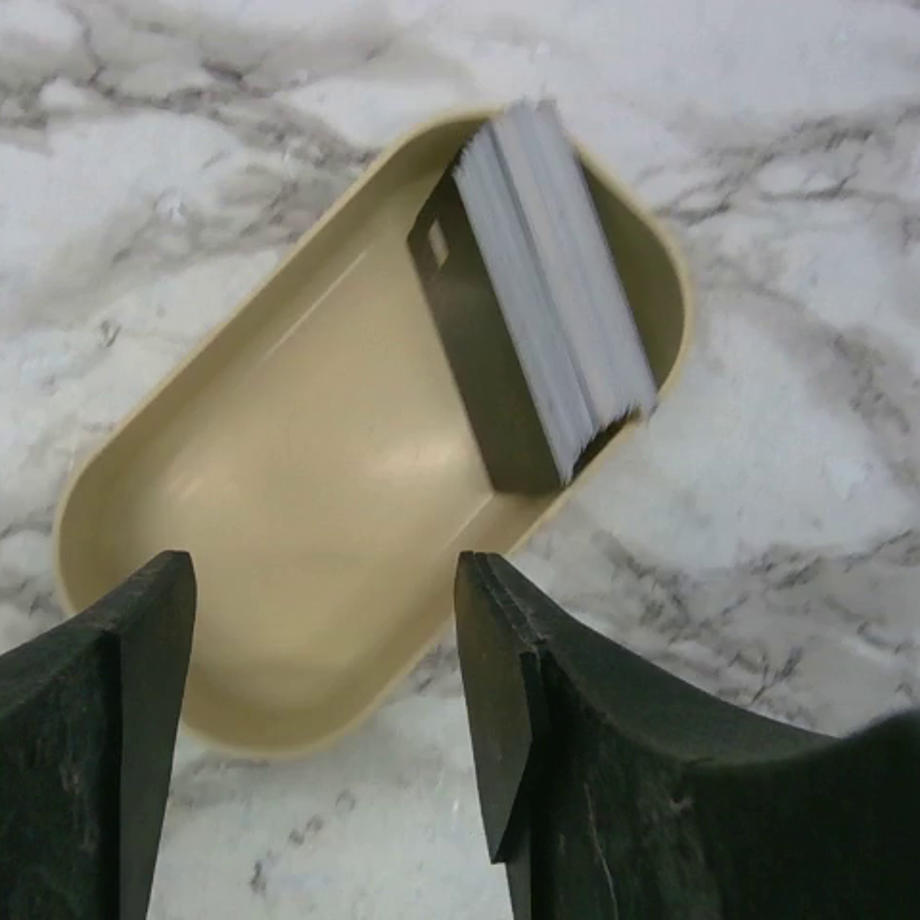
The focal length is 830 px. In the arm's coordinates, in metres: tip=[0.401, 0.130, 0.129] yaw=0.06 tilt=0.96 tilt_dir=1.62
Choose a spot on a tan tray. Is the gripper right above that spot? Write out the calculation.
Tan tray: pixel (294, 468)
Spot straight below the gripper: (332, 553)
Error right in the picture ≈ -0.011 m
Error up in the picture ≈ 0.027 m
Picture right, in the arm's axes = (cos(yaw), sin(yaw)) = (cos(0.06), sin(0.06)) = (0.998, 0.060)
Picture up, in the arm's axes = (-sin(yaw), cos(yaw)) = (-0.060, 0.998)
Move = error right * picture right + error up * picture up = -0.011 * (0.998, 0.060) + 0.027 * (-0.060, 0.998) = (-0.013, 0.026) m
Target = tip + move = (0.401, 0.130) + (-0.013, 0.026) = (0.388, 0.156) m
Distance to move = sqrt((-0.013)^2 + 0.026^2) = 0.029 m
Lined up (within 0.02 m)? 0.029 >= 0.02, so no
